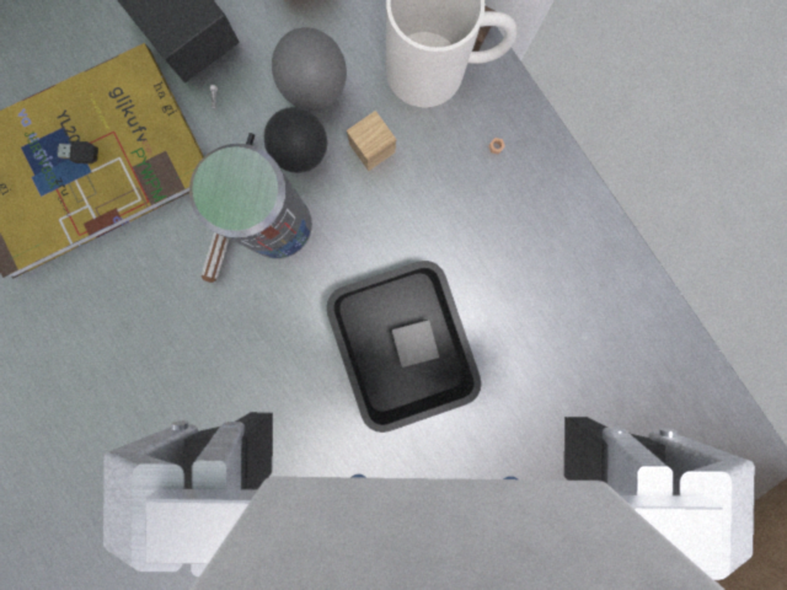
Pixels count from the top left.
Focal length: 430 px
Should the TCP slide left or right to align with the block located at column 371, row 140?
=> The block located at column 371, row 140? left.
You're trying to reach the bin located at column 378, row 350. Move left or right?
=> Left!
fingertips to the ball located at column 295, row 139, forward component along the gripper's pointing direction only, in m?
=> Approximately 0.213 m.
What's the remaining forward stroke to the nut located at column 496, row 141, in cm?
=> Roughly 27.0 cm.
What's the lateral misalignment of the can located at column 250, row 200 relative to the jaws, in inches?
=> Should be 4.2 in left.
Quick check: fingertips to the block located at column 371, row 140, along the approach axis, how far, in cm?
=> Around 23.7 cm to go.
